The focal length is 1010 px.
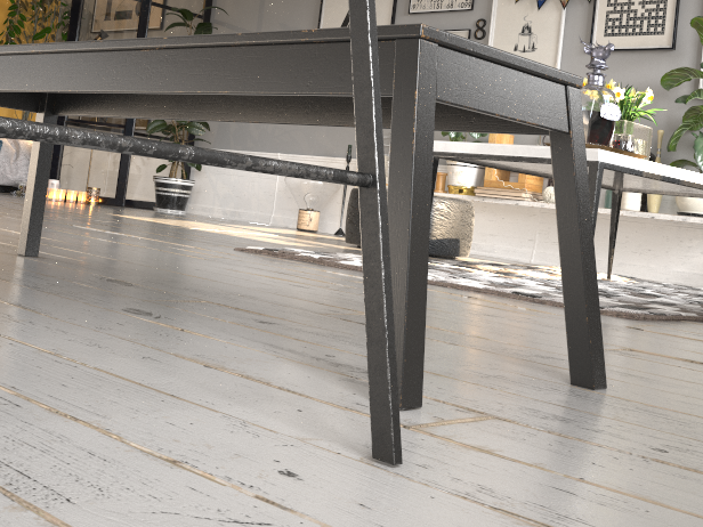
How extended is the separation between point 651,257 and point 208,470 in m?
5.58

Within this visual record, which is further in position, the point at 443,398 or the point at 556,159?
the point at 556,159

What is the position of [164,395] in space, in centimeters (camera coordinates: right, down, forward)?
(-20, 14, 110)

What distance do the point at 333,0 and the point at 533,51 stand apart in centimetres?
202

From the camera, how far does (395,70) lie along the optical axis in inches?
48.8

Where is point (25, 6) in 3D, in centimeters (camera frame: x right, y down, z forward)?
(-335, -263, 1014)

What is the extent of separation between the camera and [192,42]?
1527 mm

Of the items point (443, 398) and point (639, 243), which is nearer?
point (443, 398)

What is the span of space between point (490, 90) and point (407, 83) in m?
0.16

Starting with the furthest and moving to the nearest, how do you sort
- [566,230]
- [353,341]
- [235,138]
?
[235,138] > [353,341] > [566,230]

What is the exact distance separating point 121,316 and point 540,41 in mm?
5426

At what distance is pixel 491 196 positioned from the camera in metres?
6.48

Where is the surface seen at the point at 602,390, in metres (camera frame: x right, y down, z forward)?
(0.36, 0.18, 1.49)

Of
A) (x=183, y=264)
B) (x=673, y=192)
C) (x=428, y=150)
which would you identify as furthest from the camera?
(x=673, y=192)

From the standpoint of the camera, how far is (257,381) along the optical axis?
1251mm

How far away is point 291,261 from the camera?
3734 millimetres

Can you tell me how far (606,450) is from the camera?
109cm

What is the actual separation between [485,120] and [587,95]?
1.96 meters

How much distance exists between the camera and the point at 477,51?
4.27ft

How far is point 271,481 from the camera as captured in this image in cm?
82

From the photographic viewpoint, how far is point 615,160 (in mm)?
3385

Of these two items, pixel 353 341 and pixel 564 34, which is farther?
pixel 564 34

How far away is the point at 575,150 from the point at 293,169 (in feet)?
2.38
